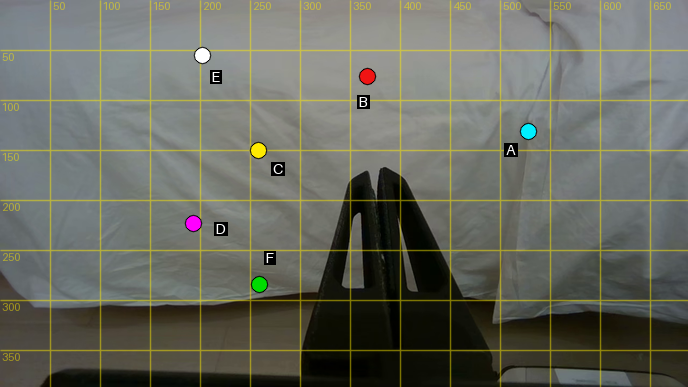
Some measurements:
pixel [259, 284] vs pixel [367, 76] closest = pixel [367, 76]
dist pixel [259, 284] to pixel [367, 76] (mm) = 419
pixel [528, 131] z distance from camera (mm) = 514
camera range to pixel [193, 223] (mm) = 570
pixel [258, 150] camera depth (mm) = 532
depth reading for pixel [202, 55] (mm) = 524
